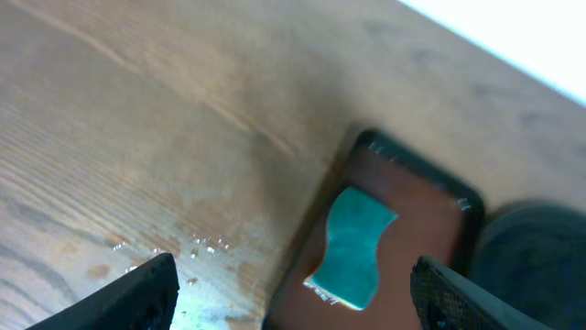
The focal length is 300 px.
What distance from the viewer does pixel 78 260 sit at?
0.30m

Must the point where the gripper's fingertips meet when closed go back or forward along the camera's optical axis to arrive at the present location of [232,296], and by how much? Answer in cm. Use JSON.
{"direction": "forward", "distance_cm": 22.4}

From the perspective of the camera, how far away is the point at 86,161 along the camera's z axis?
0.33 m

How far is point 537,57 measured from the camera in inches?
19.10

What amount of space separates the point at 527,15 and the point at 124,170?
0.59 metres

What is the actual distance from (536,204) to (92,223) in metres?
0.57

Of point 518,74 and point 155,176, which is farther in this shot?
point 518,74

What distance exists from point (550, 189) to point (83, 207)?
0.62 metres

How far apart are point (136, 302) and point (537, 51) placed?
62.9cm

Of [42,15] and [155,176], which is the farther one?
[42,15]

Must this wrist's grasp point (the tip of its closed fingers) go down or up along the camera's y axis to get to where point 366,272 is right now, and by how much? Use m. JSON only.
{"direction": "down", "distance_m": 0.084}

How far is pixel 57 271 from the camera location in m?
0.30

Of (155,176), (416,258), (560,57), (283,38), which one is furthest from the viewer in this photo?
(560,57)

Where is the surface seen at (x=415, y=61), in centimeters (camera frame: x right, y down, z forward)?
(18.7, -16.1, 46.2)

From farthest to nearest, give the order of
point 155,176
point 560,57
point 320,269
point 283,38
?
point 560,57 > point 283,38 > point 155,176 > point 320,269

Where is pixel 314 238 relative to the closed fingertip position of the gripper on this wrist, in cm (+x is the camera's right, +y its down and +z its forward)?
(2.3, 5.3, 25.7)

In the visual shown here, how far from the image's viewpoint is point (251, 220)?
34.6cm

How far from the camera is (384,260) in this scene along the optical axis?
14.17 inches

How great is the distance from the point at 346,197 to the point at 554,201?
33.5 cm

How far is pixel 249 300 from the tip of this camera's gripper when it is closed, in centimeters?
25.7

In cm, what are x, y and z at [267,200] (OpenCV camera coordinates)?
(-3.3, 4.2, 35.7)

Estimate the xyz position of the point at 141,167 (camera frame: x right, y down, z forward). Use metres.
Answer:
(-0.177, 0.002, 0.341)

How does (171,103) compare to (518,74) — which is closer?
(171,103)

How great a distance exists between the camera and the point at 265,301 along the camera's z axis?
12.76 inches

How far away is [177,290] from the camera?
3.91 inches

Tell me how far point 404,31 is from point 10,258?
581mm

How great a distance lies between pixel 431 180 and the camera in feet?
1.33
